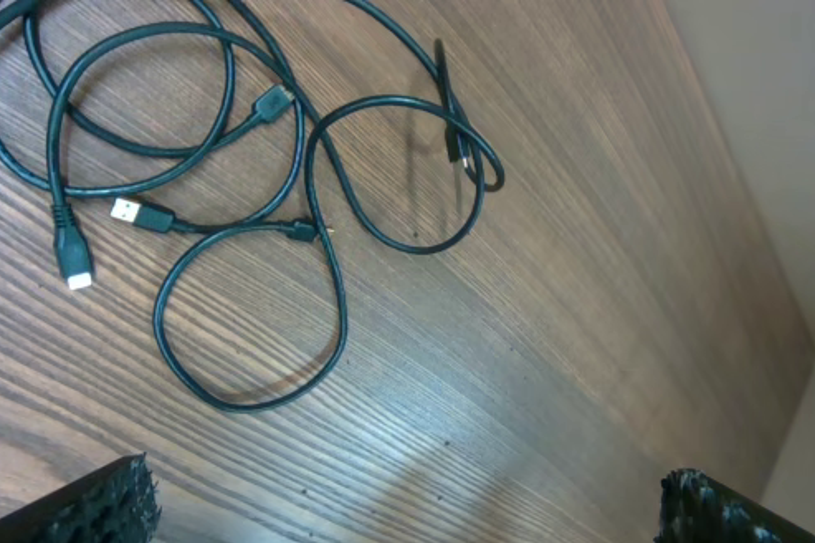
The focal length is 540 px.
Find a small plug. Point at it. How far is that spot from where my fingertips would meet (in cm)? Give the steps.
Where the fingertips would meet: pixel (410, 489), depth ~ 9.5 cm
Small plug: pixel (71, 245), depth ~ 27.5 cm
Ahead = object depth - fingertip depth = 27.5 - 9.5 = 18.0 cm
Right of the fingertips ~ -17.7 cm
Down from the fingertips ~ -6.1 cm
Distance = sqrt(ahead**2 + right**2 + down**2) = sqrt(18.0**2 + (-17.7)**2 + (-6.1)**2) = 26.0 cm
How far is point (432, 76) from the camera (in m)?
0.40
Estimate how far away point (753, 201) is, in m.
0.74
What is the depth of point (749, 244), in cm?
75.3
